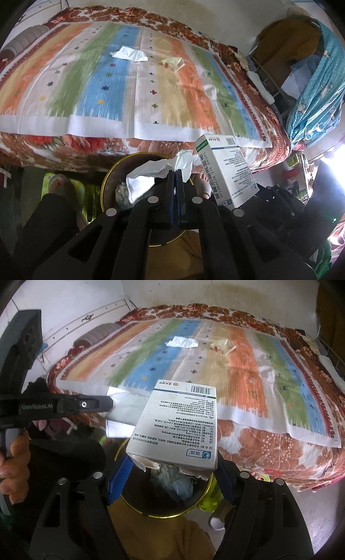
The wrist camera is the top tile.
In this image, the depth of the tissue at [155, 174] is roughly 14.8 cm.
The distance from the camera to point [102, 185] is 25.5 cm.
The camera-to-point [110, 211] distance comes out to 6.6 cm.
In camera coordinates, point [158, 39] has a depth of 60.1 cm.
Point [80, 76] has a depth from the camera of 28.2 cm.
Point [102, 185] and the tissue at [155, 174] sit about 18.6 cm from each other.
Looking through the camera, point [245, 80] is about 94.1 cm away.
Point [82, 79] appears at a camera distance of 28.1 cm.
